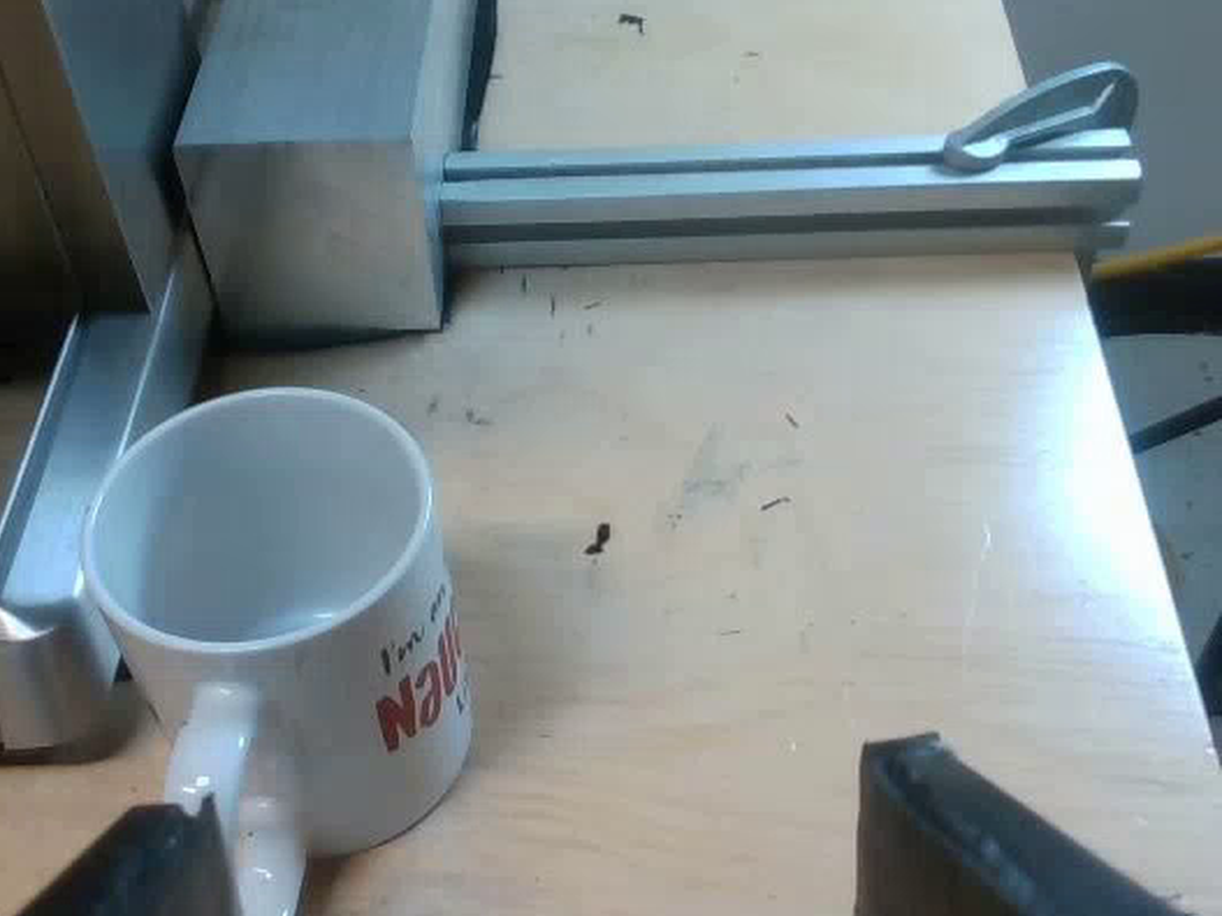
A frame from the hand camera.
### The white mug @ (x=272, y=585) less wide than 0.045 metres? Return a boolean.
false

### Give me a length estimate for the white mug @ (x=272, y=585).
about 0.120 metres

